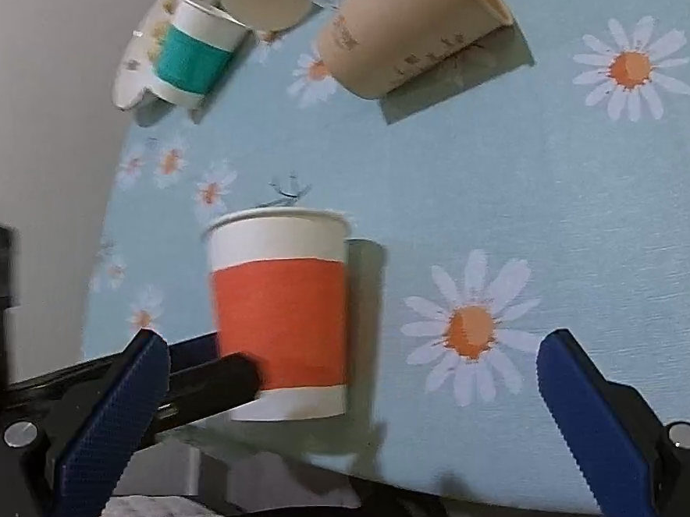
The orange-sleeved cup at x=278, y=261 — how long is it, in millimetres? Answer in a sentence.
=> From one end to the other, the orange-sleeved cup at x=278, y=261 is roughly 88 mm.
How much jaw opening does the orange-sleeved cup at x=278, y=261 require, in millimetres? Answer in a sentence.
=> The orange-sleeved cup at x=278, y=261 is roughly 57 mm across.
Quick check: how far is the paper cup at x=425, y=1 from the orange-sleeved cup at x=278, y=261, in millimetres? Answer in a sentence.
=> The segment joining the paper cup at x=425, y=1 and the orange-sleeved cup at x=278, y=261 has a length of 130 mm.
